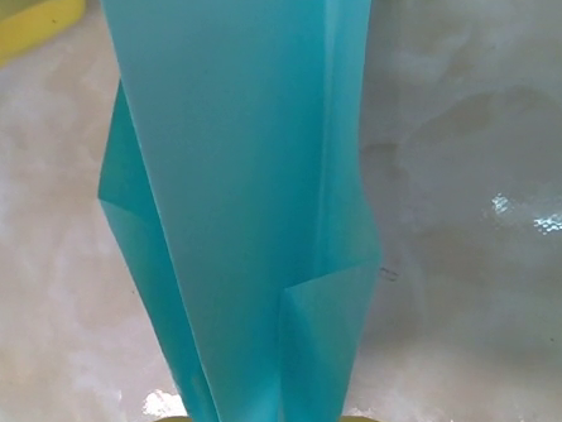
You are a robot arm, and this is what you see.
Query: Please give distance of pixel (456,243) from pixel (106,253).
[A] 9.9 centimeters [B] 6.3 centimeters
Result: A
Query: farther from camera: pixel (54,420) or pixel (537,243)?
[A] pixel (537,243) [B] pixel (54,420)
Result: B
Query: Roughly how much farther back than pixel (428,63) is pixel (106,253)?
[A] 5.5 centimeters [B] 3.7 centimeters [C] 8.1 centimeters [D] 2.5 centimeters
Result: D
